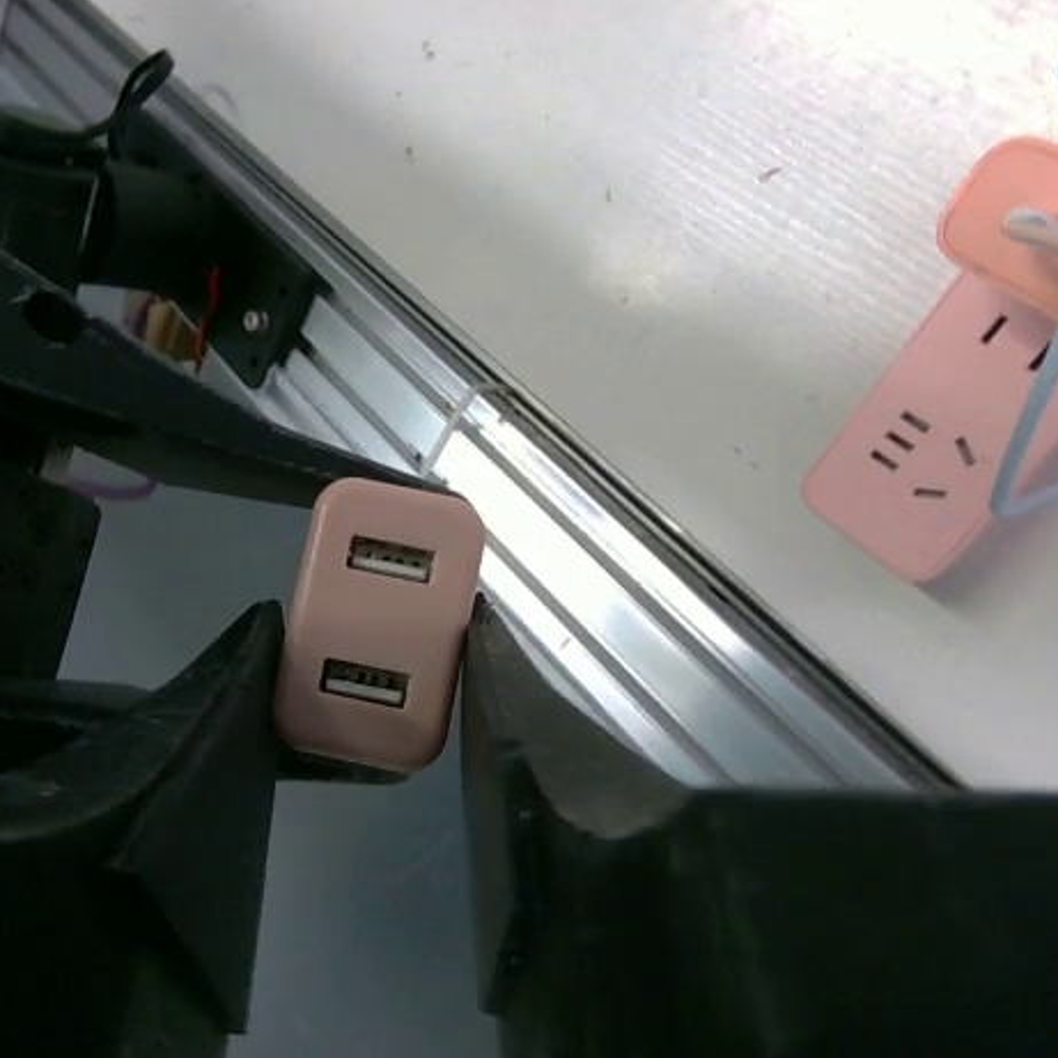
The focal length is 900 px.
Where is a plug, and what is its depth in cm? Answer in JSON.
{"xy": [393, 554], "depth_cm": 13.2}
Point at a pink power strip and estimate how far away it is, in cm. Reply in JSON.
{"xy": [903, 480], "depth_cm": 24.2}
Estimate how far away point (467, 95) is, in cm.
36.7
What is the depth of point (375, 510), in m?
0.130
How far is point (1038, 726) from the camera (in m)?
0.248
